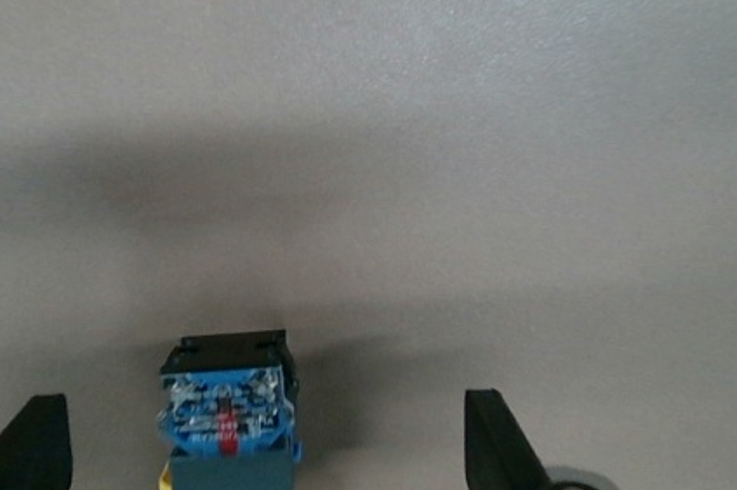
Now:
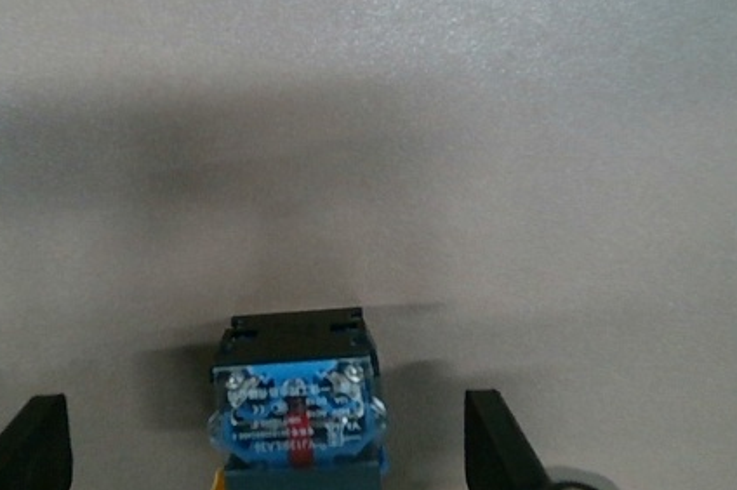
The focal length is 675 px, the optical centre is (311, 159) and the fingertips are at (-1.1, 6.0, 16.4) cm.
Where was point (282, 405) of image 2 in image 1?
[213, 405]
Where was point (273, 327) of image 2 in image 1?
[212, 345]
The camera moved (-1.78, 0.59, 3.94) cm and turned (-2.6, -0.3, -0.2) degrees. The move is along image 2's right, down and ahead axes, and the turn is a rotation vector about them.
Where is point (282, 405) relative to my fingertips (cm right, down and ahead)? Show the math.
In image 1: (213, 405)
Lens distortion: small
With the camera's turn undone = (213, 405) rotated by (2.6, 0.3, 0.2) degrees = (217, 370)
Shift in x = 217 - 282 = -65 px
Pixels from centre = 217 - 311 = -94 px
Depth = (focal length * move right - pixels from centre * move ahead) / shift = (675 * (-1.78) - (-94) * 3.94) / (-65) = (-1201.5 - (-370.36)) / (-65) = -831.14 / (-65) = 12.8 cm
Right of the camera = (x - centre x) * depth / focal length = (282 - 311) * 12.8 / 675 = -0.5 cm
Down from the camera = (y - centre y) * depth / focal length = (405 - 159) * 12.8 / 675 = 4.7 cm
Offset = (right, down, depth) - fingertips = (-0.5, 4.7, 12.8) - (-1.1, 6.0, 16.4) = (0.6, -1.3, -3.6) cm
Between the fingers? maybe
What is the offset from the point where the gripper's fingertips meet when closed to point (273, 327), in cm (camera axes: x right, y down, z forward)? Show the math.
In image 1: (212, 345)
Lens distortion: small
With the camera's turn undone = (212, 345) rotated by (2.6, 0.3, 0.2) degrees = (216, 312)
Shift in x = 216 - 273 = -57 px
Pixels from centre = 216 - 311 = -95 px
Depth = (focal length * move right - pixels from centre * move ahead) / shift = (675 * (-1.78) - (-95) * 3.94) / (-57) = (-1201.5 - (-374.3)) / (-57) = -827.2 / (-57) = 14.5 cm
Right of the camera = (x - centre x) * depth / focal length = (273 - 311) * 14.5 / 675 = -0.8 cm
Down from the camera = (y - centre y) * depth / focal length = (327 - 159) * 14.5 / 675 = 3.6 cm
Offset = (right, down, depth) - fingertips = (-0.8, 3.6, 14.5) - (-1.1, 6.0, 16.4) = (0.3, -2.4, -1.9) cm
Between the fingers? no
